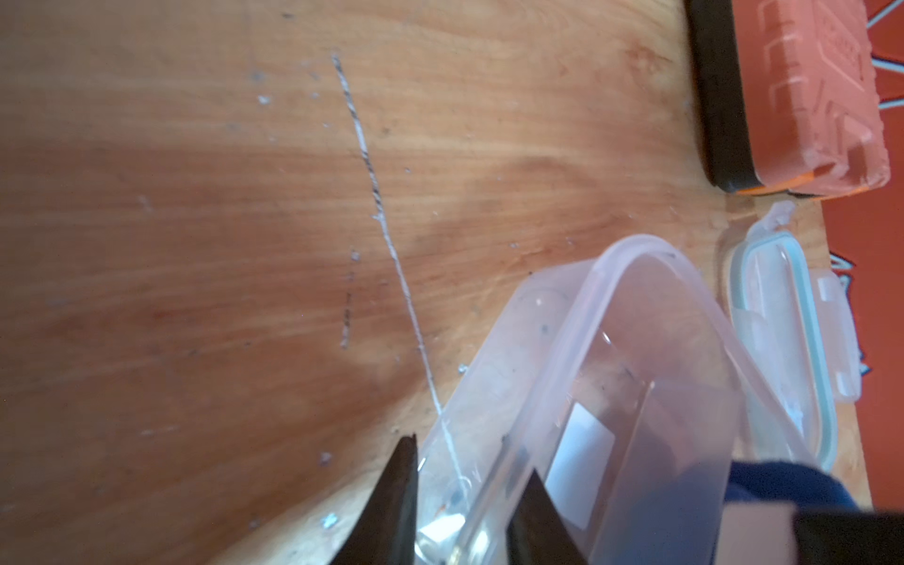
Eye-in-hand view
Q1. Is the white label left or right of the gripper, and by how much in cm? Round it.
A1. right: 7 cm

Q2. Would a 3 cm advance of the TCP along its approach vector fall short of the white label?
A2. yep

